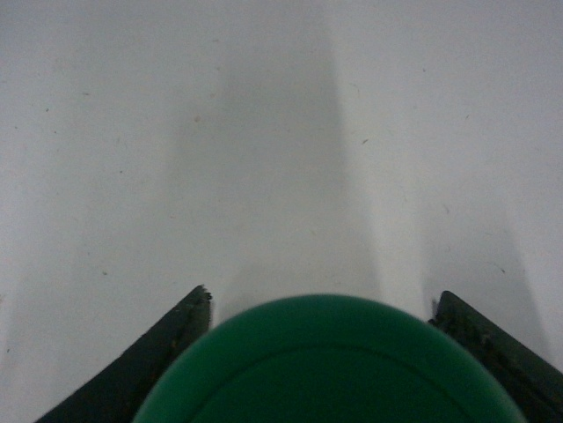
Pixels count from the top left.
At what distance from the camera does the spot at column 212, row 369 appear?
Roughly 0.06 m.
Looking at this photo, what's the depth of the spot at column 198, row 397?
Roughly 0.06 m.
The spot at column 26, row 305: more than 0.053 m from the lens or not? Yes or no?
Yes.
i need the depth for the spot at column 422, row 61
Roughly 0.14 m.
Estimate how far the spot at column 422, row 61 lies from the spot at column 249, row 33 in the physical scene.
Roughly 0.07 m.
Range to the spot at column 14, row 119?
Roughly 0.13 m.
